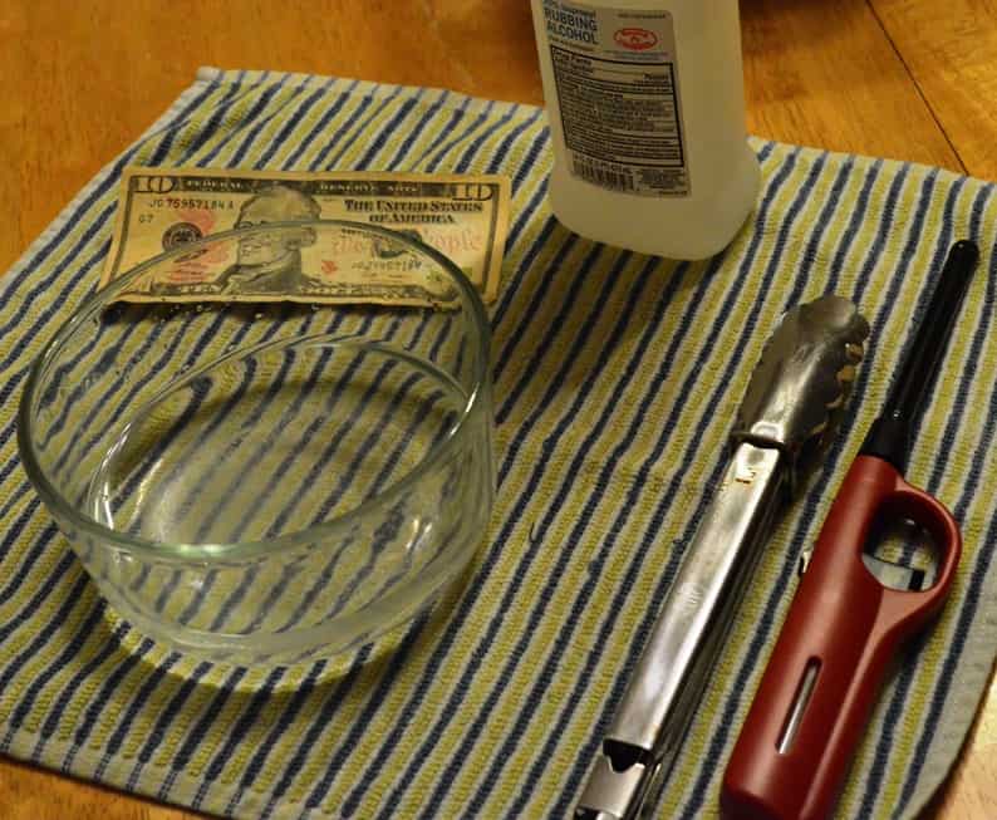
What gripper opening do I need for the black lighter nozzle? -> 1.1cm
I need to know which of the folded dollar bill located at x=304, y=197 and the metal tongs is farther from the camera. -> the folded dollar bill
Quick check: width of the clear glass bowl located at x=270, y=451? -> 16.5cm
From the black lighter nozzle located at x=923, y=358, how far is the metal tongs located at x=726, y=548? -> 11.3cm
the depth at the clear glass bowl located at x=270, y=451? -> 78.1cm
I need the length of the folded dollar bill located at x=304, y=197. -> 15.9cm
